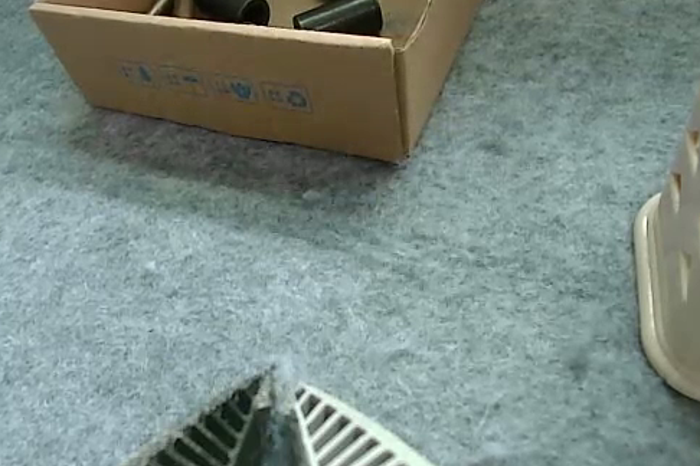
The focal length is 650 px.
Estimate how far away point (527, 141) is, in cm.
23.1
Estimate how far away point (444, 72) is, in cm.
24.6
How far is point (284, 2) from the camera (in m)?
0.304
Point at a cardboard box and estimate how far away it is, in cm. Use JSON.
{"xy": [258, 76], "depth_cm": 22.7}
